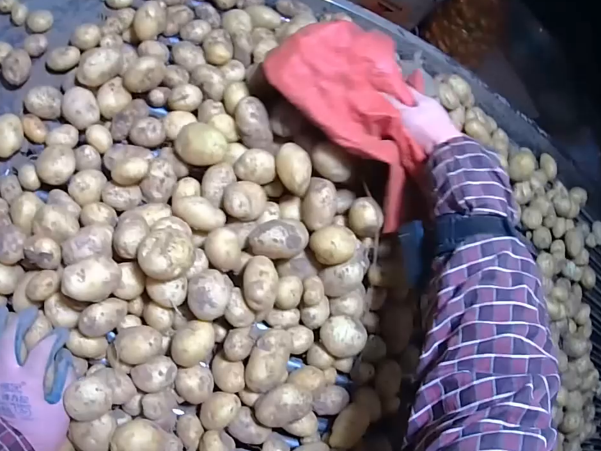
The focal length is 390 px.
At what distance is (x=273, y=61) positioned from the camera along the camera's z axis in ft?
1.256

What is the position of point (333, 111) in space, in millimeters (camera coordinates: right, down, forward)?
(37, -115, 389)

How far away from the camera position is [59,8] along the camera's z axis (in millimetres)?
452

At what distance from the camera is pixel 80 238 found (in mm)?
324

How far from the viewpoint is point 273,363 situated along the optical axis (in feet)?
1.217

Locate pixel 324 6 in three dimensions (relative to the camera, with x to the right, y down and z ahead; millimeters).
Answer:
(60, -347, 563)

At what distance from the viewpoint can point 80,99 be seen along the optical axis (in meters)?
0.389

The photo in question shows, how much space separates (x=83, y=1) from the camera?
46.5cm

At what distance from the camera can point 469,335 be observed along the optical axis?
265 millimetres

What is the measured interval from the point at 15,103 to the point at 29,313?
11.77 inches

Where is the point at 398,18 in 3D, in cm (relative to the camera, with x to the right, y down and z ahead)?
(42.8, -79.9, 136.0)

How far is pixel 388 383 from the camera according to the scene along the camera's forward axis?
0.439 m

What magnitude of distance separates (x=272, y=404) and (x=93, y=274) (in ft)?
0.704

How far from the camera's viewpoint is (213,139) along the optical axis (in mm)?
401

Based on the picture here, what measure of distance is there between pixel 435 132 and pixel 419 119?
21mm

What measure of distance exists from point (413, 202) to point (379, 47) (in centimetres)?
17.6
